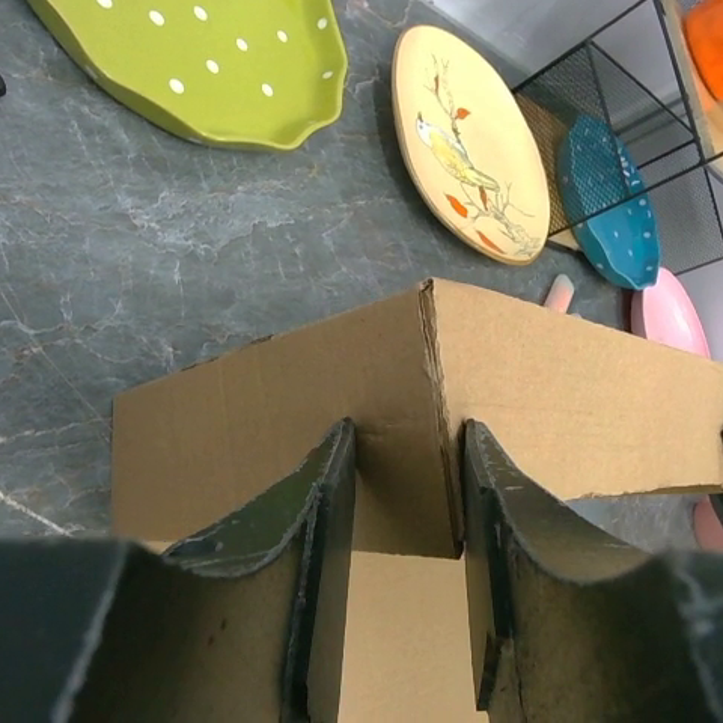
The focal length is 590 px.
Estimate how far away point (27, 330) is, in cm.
23.4
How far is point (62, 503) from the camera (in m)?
0.23
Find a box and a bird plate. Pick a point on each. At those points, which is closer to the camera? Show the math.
Box: at (598, 410), depth ≈ 19.4 cm
Bird plate: at (472, 157), depth ≈ 49.5 cm
Comparison: 19.4 < 49.5
Answer: box
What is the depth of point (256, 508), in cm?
9.2
